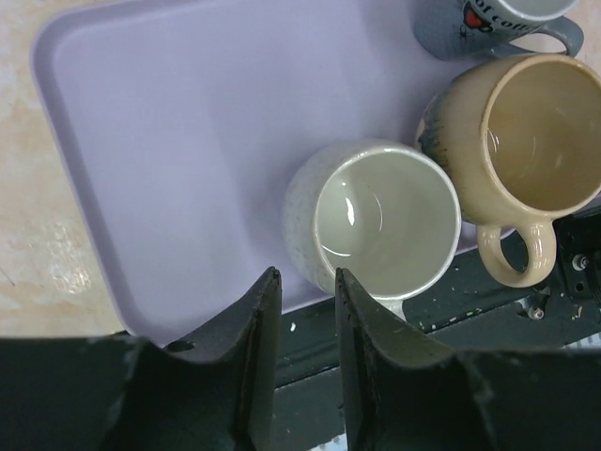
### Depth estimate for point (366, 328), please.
9 cm

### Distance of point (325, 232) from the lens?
26 cm

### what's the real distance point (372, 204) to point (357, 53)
11 cm

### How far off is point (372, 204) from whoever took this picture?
26 cm

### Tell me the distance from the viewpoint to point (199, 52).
24 cm

